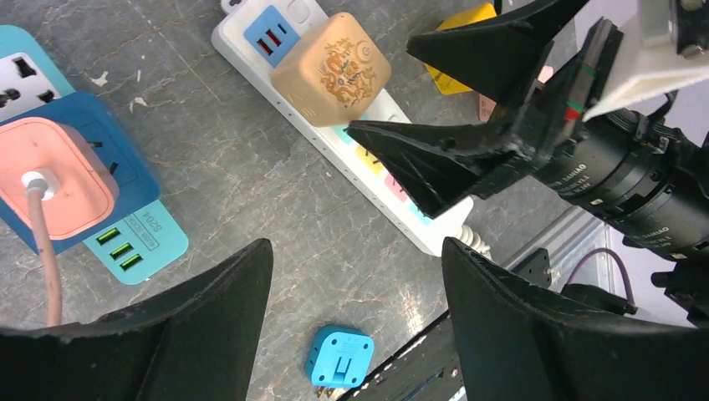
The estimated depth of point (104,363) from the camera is 2 inches.
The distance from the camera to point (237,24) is 10 inches.
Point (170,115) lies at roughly 10 inches from the camera.
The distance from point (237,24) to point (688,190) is 11 inches.
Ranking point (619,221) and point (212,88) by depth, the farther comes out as point (212,88).
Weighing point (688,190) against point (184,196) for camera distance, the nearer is point (688,190).
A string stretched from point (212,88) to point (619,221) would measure 11 inches.
